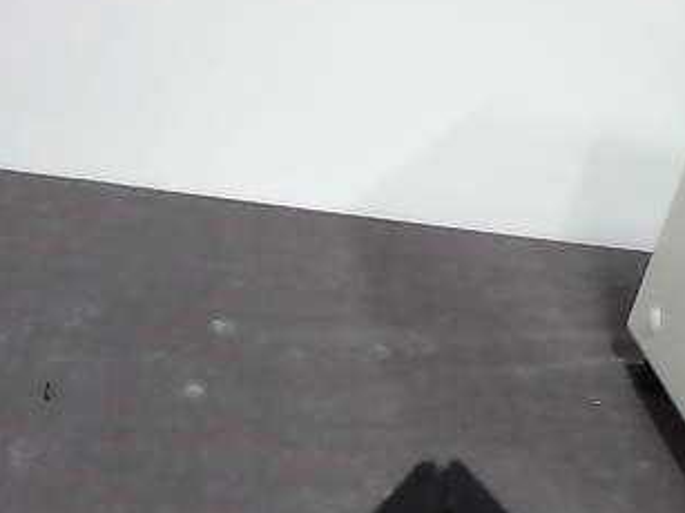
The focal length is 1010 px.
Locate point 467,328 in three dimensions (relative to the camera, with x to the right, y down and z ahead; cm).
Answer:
(8.6, 5.0, 69.3)

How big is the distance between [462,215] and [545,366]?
0.202 m

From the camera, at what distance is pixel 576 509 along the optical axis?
54.1cm

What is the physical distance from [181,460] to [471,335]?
0.792 ft

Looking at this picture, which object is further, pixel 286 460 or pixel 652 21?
pixel 652 21

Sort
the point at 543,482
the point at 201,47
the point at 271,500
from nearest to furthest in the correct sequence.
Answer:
the point at 271,500
the point at 543,482
the point at 201,47

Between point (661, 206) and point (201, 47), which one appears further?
point (661, 206)

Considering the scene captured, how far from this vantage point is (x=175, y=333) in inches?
24.50

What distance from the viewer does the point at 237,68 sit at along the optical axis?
754mm

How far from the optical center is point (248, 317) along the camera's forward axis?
0.653m

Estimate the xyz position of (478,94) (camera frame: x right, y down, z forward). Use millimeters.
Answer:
(106, -126, 784)

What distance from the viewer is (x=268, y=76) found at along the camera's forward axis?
760mm

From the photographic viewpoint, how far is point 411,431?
0.579m

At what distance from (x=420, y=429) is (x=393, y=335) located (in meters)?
0.101

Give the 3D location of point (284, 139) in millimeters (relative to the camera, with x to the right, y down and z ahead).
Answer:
(-44, -90, 786)

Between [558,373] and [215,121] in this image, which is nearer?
[558,373]

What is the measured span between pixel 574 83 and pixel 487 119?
0.074 m

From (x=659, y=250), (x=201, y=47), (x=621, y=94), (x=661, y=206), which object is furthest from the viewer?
(x=661, y=206)

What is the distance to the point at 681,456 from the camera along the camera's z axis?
1.974ft

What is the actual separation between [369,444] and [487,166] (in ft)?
1.078

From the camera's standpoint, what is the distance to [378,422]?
1.902 ft

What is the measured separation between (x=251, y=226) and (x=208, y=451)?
268mm

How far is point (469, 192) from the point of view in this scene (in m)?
0.826
